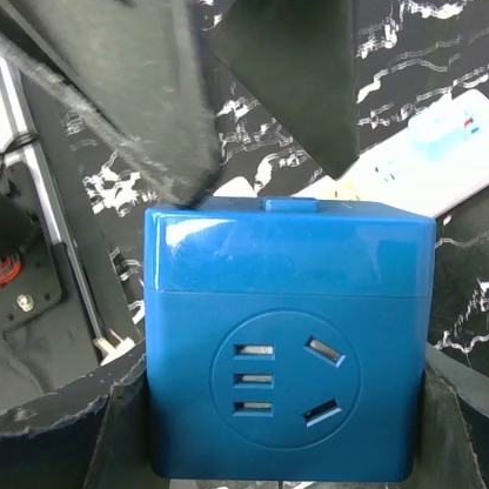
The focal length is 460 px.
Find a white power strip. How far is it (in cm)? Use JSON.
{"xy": [455, 147], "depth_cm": 39.6}
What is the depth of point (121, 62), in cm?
8.4
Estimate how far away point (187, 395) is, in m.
0.095
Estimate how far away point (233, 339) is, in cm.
9.3
